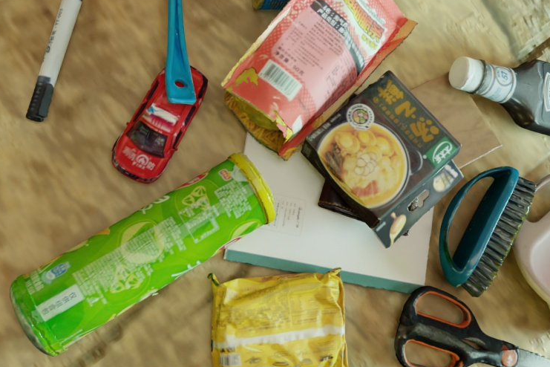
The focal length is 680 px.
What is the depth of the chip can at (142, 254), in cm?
57.9
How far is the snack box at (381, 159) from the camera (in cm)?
65.1
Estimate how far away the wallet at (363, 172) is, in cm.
68.1
